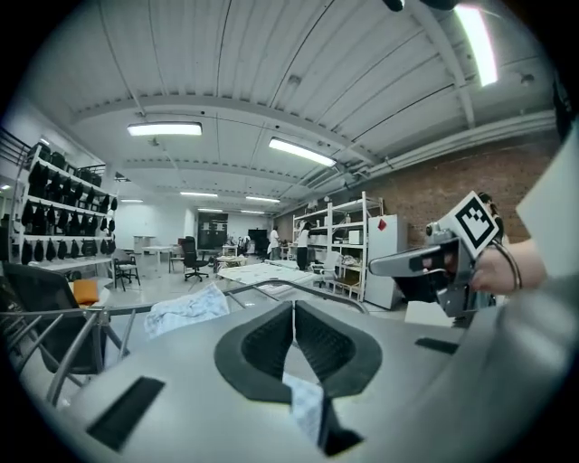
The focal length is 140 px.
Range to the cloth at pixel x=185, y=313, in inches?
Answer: 11.2 in
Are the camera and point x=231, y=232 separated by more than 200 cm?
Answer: yes
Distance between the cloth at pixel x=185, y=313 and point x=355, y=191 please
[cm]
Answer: 377.6 cm
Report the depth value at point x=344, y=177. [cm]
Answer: 301.4 cm
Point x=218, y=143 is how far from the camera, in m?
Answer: 2.188 m
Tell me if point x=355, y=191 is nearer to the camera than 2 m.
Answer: no
